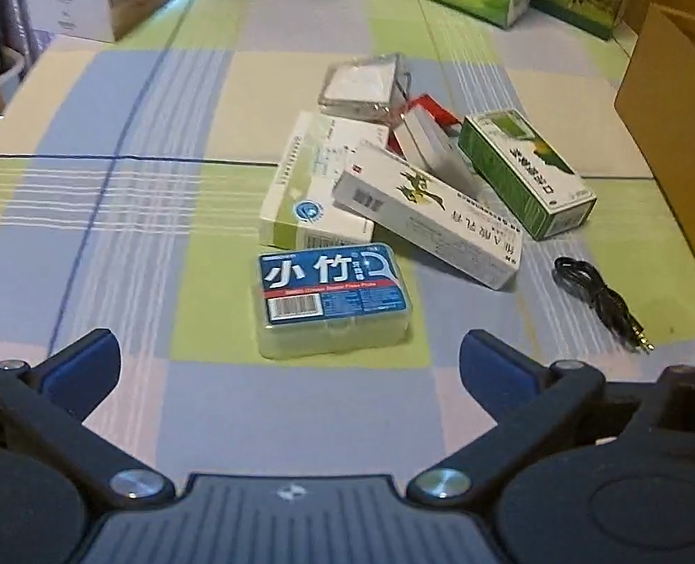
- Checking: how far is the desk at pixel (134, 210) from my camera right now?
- About 34.1 centimeters.
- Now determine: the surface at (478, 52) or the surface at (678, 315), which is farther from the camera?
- The surface at (478, 52).
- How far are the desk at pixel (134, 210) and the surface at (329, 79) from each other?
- About 19.4 centimeters.
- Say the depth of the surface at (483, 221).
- About 32.6 centimeters.
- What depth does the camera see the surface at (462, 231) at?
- About 31.4 centimeters.
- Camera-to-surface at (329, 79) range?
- About 41.2 centimeters.
